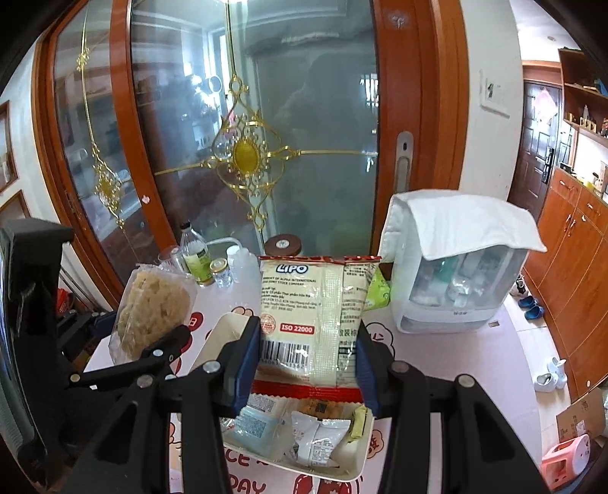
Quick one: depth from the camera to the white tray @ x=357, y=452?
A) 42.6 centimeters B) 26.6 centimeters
B)
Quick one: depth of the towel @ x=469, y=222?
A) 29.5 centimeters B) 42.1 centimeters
A)
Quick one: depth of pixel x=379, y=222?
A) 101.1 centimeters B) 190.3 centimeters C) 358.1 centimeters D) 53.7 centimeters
D)
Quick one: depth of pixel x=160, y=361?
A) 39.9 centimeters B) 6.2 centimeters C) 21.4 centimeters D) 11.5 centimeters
D)
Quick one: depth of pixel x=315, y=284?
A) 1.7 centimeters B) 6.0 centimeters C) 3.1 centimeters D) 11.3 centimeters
D)
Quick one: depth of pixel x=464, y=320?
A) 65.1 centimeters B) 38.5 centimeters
B)
